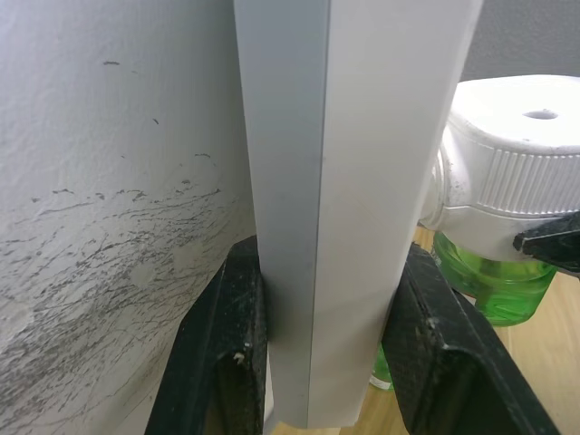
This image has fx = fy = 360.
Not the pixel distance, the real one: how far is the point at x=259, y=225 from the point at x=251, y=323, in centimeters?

1.7 centimeters

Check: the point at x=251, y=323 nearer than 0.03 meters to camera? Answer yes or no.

no

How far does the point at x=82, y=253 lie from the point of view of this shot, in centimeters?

7.6 centimeters

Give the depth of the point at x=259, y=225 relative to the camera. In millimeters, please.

64 millimeters

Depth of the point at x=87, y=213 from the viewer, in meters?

0.073 meters

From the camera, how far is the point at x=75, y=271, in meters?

0.077 meters

